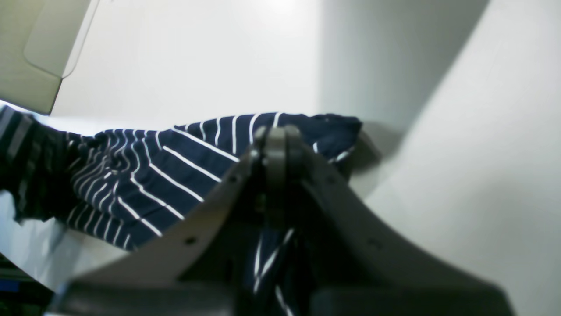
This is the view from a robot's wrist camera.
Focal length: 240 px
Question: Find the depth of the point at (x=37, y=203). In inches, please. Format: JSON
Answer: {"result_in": 14.6}

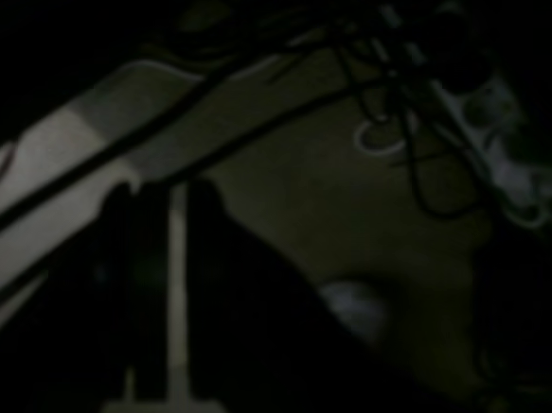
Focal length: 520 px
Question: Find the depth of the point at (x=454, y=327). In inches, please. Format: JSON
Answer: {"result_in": 34.8}

